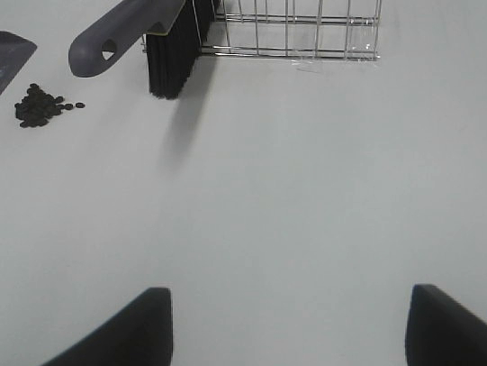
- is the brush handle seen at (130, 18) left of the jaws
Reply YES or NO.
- YES.
